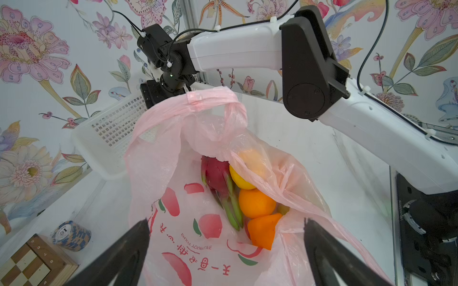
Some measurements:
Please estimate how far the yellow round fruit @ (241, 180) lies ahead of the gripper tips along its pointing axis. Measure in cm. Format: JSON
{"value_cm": 17.2}

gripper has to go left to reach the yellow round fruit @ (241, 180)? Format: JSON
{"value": false}

